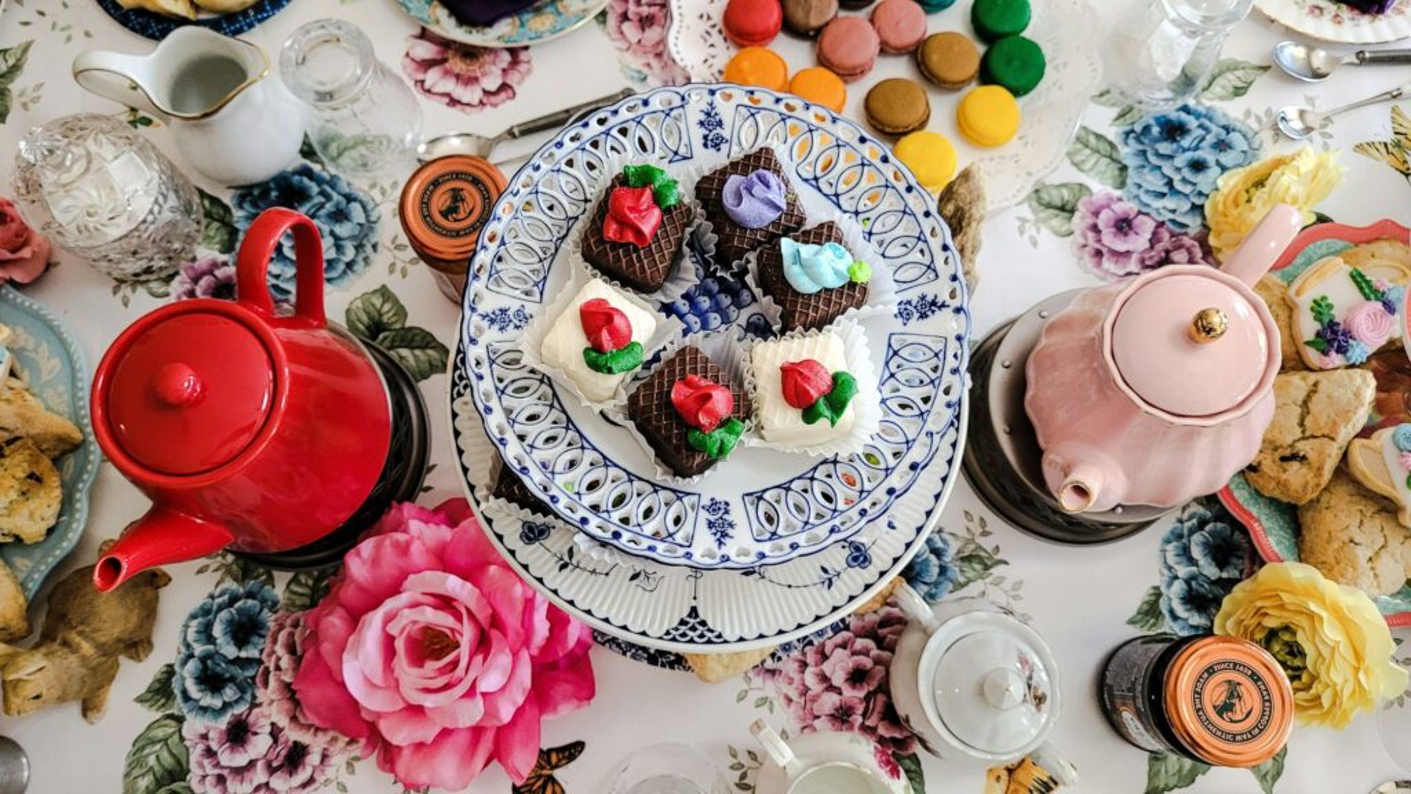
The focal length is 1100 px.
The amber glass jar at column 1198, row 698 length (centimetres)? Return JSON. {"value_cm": 10.2}
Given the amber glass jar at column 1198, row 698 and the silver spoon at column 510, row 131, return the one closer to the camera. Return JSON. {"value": "amber glass jar"}
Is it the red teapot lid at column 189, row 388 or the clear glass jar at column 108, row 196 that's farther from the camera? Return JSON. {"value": "clear glass jar"}
